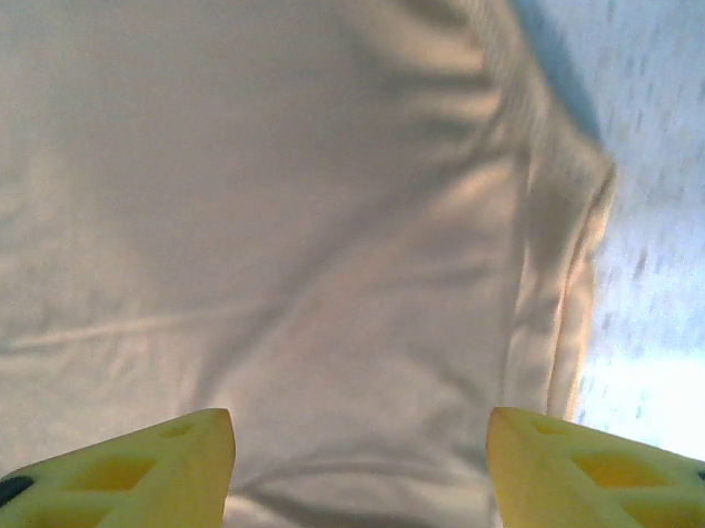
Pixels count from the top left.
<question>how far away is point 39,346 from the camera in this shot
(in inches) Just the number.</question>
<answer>9.0</answer>
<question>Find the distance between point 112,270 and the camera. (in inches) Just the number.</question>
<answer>7.8</answer>
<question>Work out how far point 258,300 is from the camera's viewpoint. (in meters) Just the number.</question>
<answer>0.175</answer>
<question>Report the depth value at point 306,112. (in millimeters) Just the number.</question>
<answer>150</answer>
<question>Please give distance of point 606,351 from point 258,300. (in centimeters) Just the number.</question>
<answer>12.6</answer>
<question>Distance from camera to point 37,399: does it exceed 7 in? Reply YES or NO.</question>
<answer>YES</answer>
